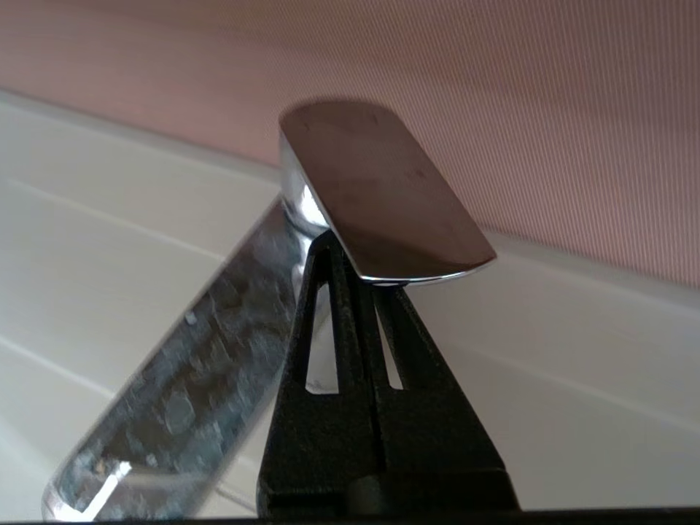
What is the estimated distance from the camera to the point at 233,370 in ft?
0.406

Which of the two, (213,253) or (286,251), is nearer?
(286,251)

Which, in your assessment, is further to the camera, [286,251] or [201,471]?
[286,251]

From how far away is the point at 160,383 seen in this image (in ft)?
0.388

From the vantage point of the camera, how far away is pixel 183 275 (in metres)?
0.280

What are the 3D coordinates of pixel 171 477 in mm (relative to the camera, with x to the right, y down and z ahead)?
(-42, 51, 107)

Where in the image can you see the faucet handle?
[383, 189]

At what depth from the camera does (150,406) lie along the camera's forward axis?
0.114 meters

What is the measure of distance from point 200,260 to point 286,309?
0.520 feet

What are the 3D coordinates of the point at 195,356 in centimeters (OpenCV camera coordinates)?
(-4.2, 2.5, 12.4)

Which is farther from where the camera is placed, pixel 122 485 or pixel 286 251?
pixel 286 251

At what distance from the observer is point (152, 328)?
27.9 centimetres

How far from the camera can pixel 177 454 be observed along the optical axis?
0.359 feet

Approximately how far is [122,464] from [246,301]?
0.053 m

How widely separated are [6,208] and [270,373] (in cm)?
30.0

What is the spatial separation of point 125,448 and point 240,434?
27mm

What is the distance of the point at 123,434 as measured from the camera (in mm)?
109

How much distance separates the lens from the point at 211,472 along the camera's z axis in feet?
0.359
